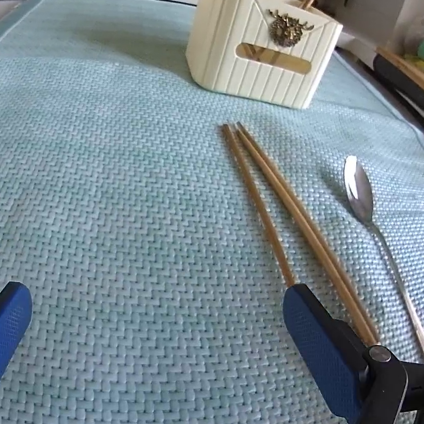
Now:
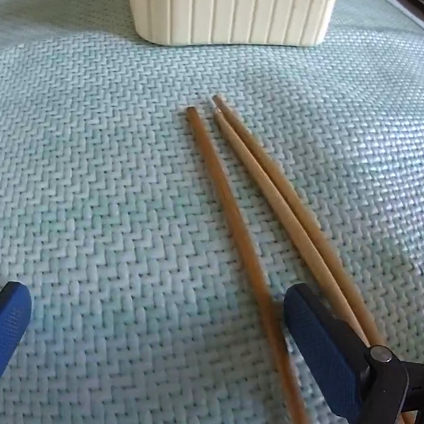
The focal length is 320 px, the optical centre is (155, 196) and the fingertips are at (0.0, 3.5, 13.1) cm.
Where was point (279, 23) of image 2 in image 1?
[281, 91]
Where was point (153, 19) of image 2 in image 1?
[207, 73]
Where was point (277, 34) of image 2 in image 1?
[278, 97]
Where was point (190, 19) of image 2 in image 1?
[229, 78]
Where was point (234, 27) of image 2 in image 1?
[253, 88]
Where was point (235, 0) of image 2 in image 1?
[257, 71]
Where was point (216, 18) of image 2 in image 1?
[244, 81]
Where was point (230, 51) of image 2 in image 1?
[248, 102]
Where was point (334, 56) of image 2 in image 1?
[313, 117]
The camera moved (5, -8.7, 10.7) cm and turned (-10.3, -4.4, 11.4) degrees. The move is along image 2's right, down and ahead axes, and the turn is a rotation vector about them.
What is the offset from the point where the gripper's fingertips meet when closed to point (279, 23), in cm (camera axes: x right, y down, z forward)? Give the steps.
In image 1: (281, 91)
Lens distortion: too large to triangulate
Estimated depth ≈ 19.8 cm
Right of the camera ≈ 9.2 cm
Down from the camera ≈ -12.8 cm
Offset = (right, down, depth) - fingertips = (9.2, -12.8, 19.8) - (0.0, 3.5, 13.1) = (9.2, -16.3, 6.7) cm
Would the fingertips close on that exact spot? no
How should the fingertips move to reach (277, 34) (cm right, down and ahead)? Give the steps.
In image 1: (278, 97)
Lens distortion: too large to triangulate
Estimated depth ≈ 20.6 cm
Right of the camera ≈ 9.2 cm
Down from the camera ≈ -12.2 cm
Offset = (right, down, depth) - fingertips = (9.2, -12.2, 20.6) - (0.0, 3.5, 13.1) = (9.2, -15.7, 7.5) cm
Would the fingertips close on that exact spot? no
